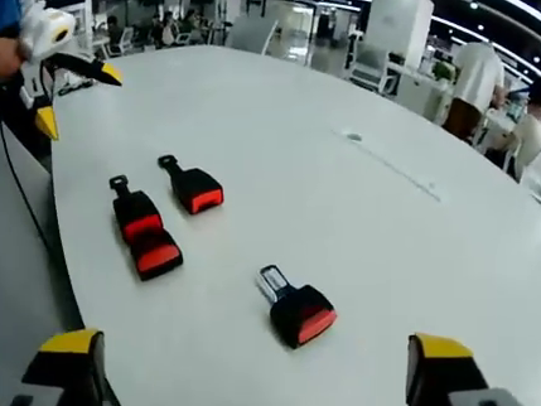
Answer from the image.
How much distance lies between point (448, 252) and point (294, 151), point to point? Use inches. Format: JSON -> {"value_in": 13.0}
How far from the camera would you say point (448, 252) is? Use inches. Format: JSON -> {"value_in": 14.0}
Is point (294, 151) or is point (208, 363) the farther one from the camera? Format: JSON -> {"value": "point (294, 151)"}
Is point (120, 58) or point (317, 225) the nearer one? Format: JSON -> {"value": "point (317, 225)"}
